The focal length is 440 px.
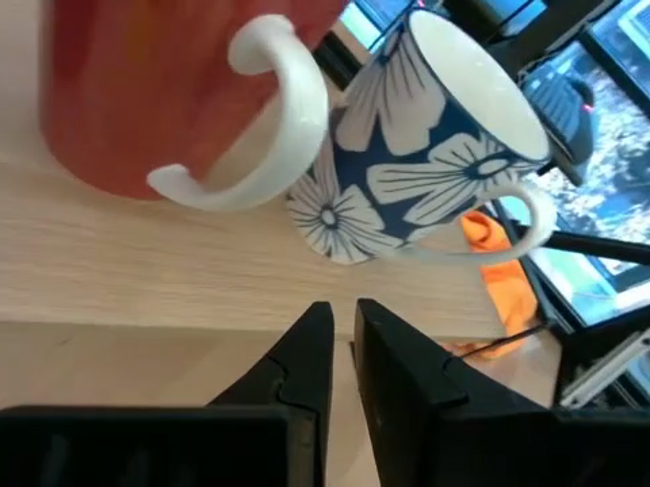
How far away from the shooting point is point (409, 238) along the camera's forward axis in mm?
204

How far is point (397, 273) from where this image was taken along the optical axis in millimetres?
258

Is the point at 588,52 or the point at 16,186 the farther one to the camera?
the point at 588,52

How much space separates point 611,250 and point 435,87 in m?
0.521

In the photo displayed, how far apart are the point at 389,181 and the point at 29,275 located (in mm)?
134

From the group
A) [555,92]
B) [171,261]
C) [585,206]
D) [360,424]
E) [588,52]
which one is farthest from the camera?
[585,206]

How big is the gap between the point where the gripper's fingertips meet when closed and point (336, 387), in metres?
0.286

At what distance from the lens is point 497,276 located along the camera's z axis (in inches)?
22.44

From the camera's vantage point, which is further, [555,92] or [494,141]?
[555,92]

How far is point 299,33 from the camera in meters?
0.115

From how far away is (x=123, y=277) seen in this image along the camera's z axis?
0.160 metres

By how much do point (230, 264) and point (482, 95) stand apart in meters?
0.131

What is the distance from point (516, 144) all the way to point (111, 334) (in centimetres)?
16.5

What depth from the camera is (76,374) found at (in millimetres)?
260

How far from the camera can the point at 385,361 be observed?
0.075 meters

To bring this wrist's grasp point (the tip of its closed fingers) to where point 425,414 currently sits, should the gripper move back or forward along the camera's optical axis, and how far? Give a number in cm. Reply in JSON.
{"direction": "back", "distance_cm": 5.1}

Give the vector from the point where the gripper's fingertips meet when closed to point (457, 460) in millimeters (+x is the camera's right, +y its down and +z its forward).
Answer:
(13, 5, -59)

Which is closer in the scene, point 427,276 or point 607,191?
point 427,276

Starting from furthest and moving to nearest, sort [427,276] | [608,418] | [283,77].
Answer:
1. [427,276]
2. [283,77]
3. [608,418]

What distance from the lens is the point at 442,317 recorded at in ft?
0.862

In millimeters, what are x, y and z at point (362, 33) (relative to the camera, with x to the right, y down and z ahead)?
(67, -387, 813)

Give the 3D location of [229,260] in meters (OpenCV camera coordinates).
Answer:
(-0.043, 0.008, 0.193)

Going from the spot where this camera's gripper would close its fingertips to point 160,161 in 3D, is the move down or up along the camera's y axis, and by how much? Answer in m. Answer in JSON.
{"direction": "up", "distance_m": 0.048}

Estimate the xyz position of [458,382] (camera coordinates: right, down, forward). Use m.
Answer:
(0.020, 0.021, 0.066)

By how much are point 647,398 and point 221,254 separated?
72.5 centimetres

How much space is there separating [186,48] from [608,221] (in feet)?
12.090

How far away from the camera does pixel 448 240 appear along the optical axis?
1.021 ft
